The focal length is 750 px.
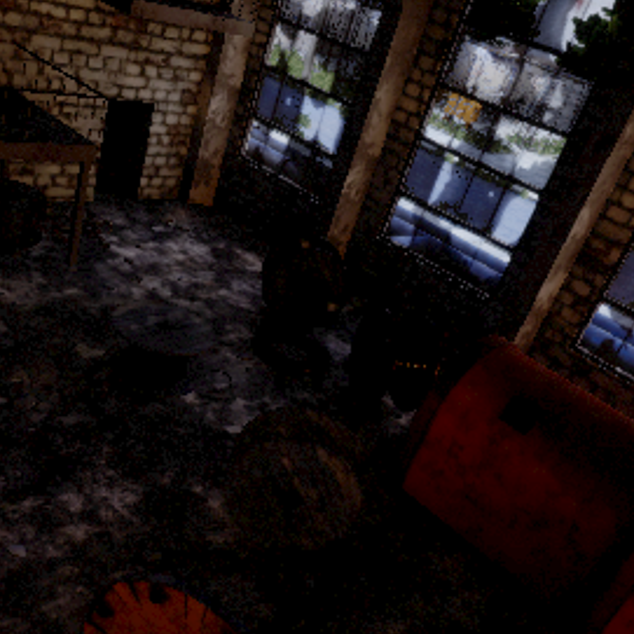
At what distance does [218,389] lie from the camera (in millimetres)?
11257

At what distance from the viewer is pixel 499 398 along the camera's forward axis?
9.50 metres

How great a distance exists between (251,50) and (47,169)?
17.5ft

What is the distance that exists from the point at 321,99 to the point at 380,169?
26.0 meters

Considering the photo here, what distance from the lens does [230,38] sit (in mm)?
17040

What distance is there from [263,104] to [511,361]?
2755 cm

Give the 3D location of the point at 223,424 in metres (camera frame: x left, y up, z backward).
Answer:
(1.36, -1.56, -10.46)

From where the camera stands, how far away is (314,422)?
28.7 feet

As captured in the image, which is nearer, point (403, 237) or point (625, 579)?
point (625, 579)

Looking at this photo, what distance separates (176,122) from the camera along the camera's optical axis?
1752 centimetres

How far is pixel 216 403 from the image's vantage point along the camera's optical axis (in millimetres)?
10834

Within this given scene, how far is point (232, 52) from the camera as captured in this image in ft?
56.6

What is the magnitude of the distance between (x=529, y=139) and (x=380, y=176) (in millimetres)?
34101

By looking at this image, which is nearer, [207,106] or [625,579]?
[625,579]

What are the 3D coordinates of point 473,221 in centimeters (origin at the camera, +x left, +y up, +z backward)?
(-535, 318, -2739)

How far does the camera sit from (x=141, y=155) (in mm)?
17391

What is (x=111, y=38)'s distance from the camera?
15.4 metres

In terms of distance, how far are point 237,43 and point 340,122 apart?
1981 centimetres

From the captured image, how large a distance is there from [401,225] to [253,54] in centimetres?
532

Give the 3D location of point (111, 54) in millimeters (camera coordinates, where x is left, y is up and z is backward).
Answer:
(4208, 5178, -15546)
